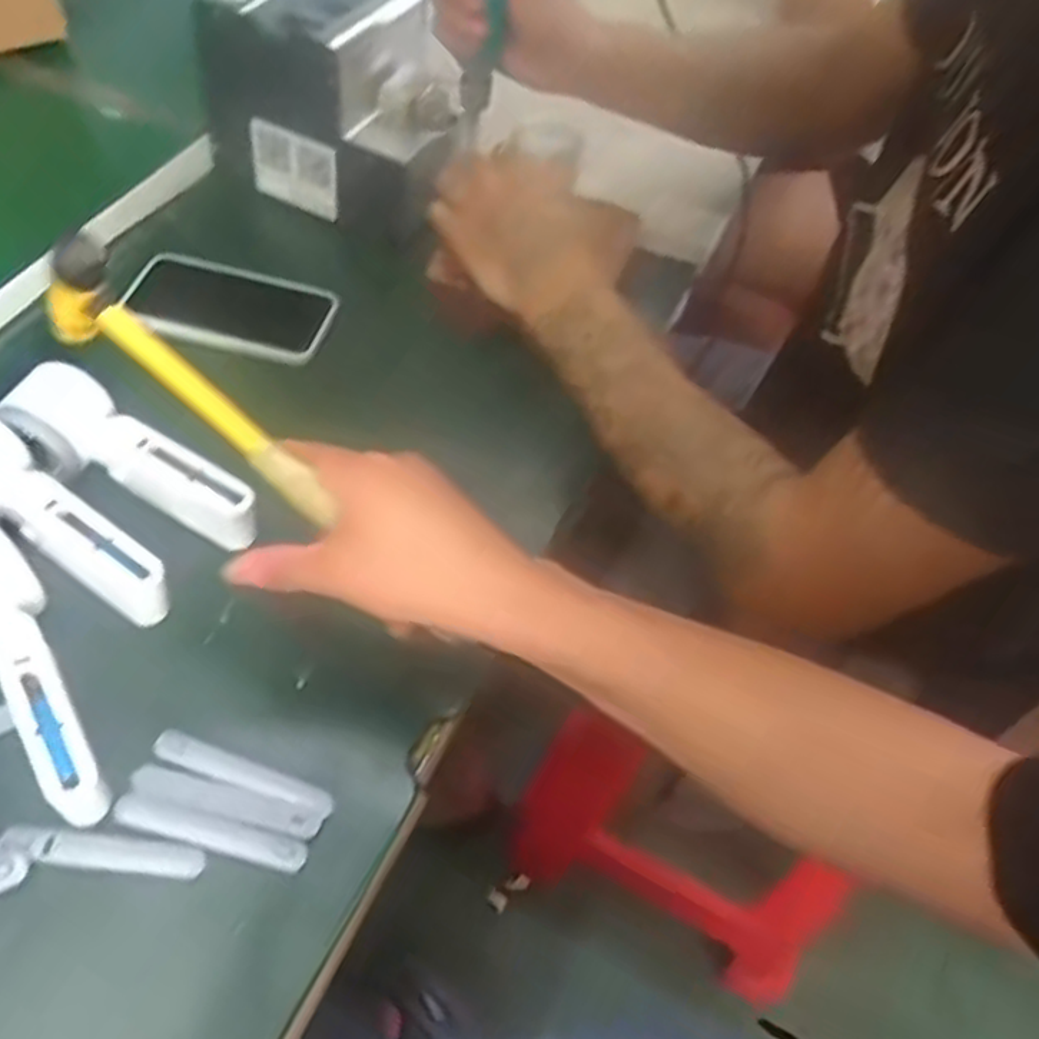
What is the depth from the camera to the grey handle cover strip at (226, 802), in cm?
44.4
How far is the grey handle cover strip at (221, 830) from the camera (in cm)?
43.4
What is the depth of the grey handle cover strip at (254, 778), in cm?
45.4
